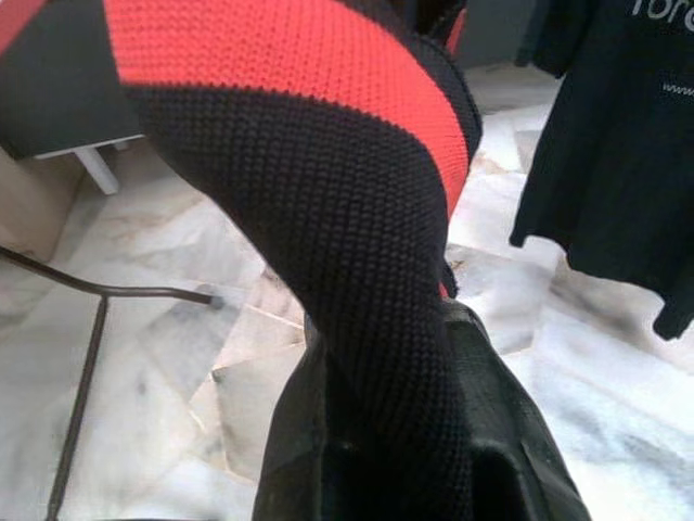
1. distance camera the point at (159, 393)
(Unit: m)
Somewhere near 0.874 m.
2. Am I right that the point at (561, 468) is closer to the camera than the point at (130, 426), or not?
Yes.
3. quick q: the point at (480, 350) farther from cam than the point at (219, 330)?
No.
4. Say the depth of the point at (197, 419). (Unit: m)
That's 0.835 m.
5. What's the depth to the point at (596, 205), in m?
Depth: 0.677 m.
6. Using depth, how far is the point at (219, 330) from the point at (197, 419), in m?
About 0.192 m apart.
